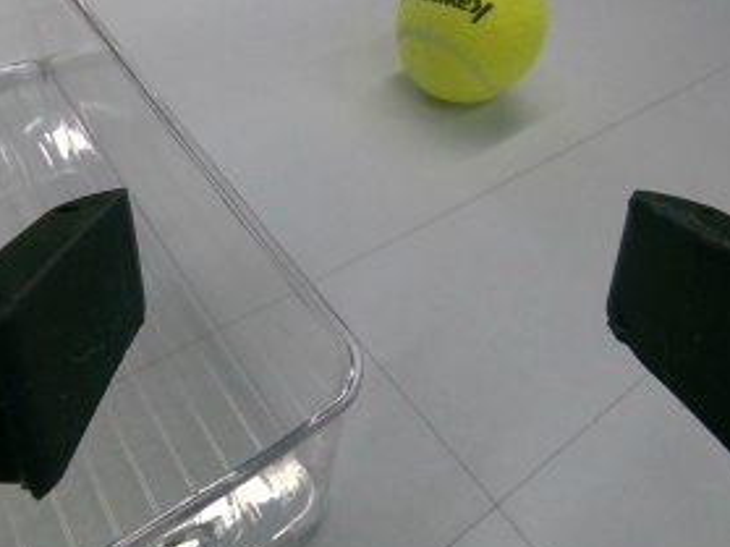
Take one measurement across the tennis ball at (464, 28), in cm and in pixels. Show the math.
True size ≈ 6.3 cm
Edges: (396, 28), (545, 28)
Size in pixels = 545 − 396 = 149 px
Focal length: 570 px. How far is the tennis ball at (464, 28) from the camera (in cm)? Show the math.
Depth = focal length × true size / size in pixels = 570 × 6.3 / 149 = 24.1 cm
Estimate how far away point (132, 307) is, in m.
0.097
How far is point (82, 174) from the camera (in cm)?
22.6
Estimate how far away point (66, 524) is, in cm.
14.4
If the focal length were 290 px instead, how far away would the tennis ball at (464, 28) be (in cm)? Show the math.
Depth = focal length × true size / size in pixels = 290 × 6.3 / 149 = 12.3 cm
